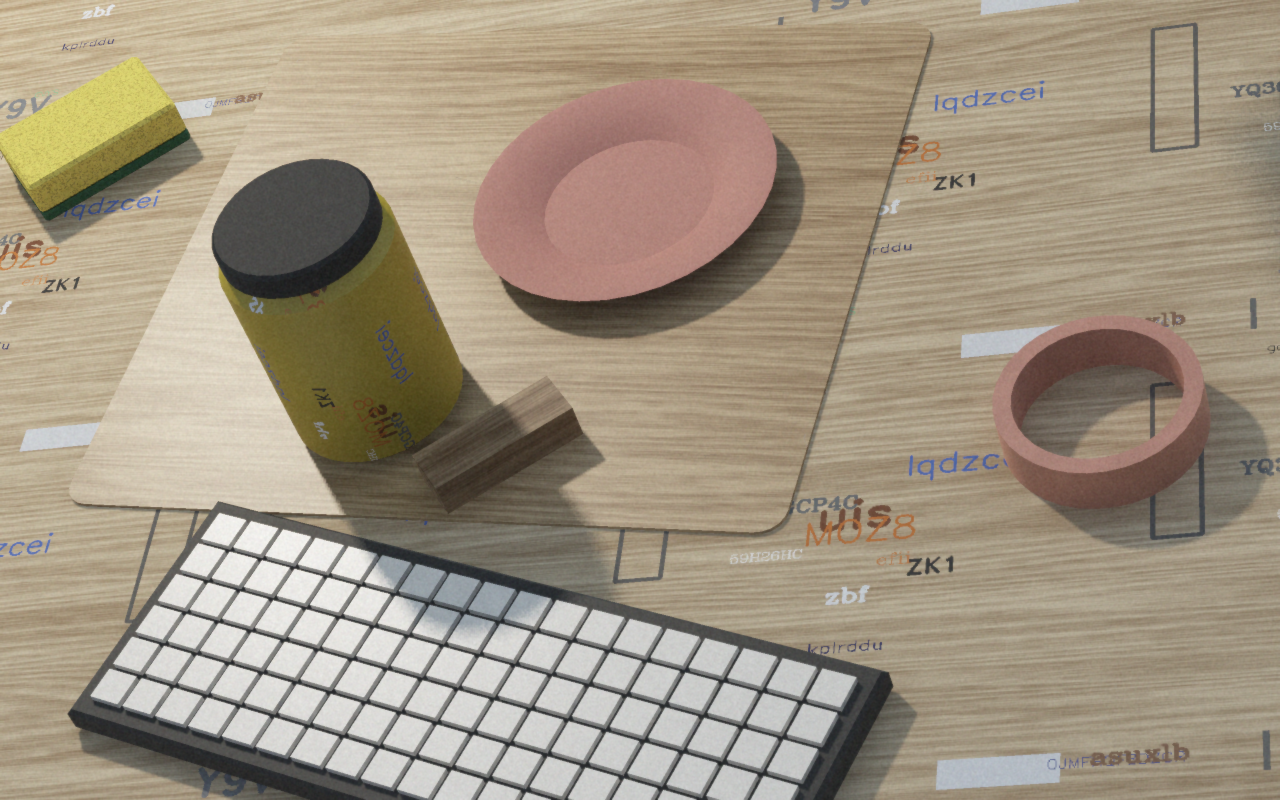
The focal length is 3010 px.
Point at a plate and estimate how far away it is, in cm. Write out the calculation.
Position in the image: (624, 190)
Edges: (480, 251), (769, 128)
Size in the image = sqrt((769 - 480)^2 + (251 - 128)^2) = 314 px
Physical size ≈ 15.7 cm
Depth = focal length * physical size / size in the image = 3010 * 15.7 / 314 = 150.5 cm
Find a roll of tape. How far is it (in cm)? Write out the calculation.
Position in the image: (1117, 470)
Edges: (999, 435), (1205, 388)
Size in the image = sqrt((1205 - 999)^2 + (435 - 388)^2) = 211 px
Physical size ≈ 9.1 cm
Depth = focal length * physical size / size in the image = 3010 * 9.1 / 211 = 129.8 cm
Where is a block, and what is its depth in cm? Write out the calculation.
Position in the image: (497, 444)
Edges: (428, 485), (568, 403)
Size in the image = sqrt((568 - 428)^2 + (485 - 403)^2) = 162 px
Physical size ≈ 7.5 cm
Depth = focal length * physical size / size in the image = 3010 * 7.5 / 162 = 139.4 cm
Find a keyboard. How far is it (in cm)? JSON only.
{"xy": [459, 682], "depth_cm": 131.1}
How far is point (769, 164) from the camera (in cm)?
148.2
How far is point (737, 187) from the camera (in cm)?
148.3
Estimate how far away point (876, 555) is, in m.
1.32
